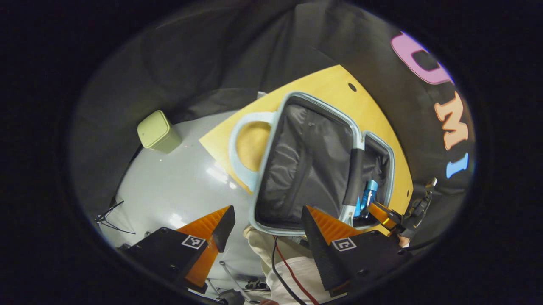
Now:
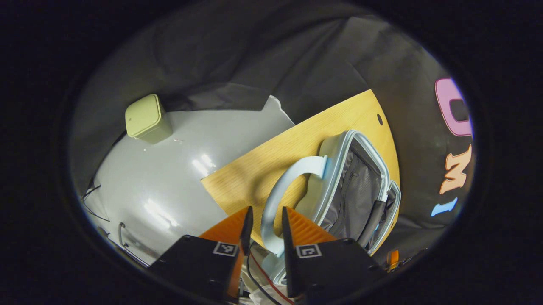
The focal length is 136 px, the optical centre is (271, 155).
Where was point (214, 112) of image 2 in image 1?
[214, 116]
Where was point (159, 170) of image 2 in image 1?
[177, 173]
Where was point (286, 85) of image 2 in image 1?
[270, 80]
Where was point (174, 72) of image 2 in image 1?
[172, 89]
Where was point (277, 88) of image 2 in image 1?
[262, 84]
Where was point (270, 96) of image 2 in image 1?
[259, 92]
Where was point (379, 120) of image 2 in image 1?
[351, 88]
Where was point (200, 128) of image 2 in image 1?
[206, 132]
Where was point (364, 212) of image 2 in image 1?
[341, 160]
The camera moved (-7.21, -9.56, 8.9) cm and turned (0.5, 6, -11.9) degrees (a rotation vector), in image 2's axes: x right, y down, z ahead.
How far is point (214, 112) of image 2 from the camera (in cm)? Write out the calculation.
Match in image 1: (214, 116)
Lens distortion: too large to triangulate
Estimated depth ≈ 81.0 cm
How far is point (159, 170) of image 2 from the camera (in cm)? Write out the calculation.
Match in image 1: (177, 173)
Lens distortion: too large to triangulate
Estimated depth ≈ 62.3 cm
